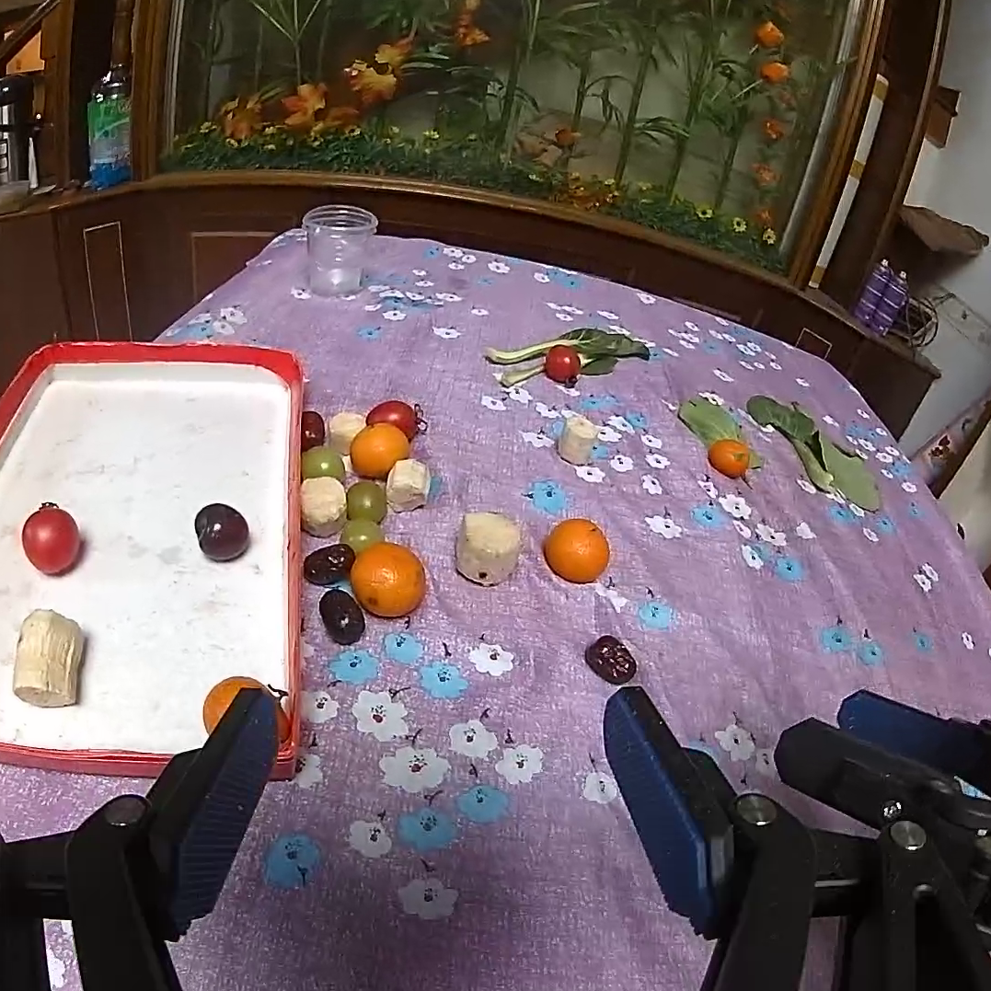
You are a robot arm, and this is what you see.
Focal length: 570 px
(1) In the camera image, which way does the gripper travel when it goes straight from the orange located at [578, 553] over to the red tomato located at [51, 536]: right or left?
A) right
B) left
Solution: B)
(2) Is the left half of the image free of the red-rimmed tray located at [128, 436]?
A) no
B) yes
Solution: A)
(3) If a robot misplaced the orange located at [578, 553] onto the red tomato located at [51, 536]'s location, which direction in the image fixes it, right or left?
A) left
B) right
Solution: B)
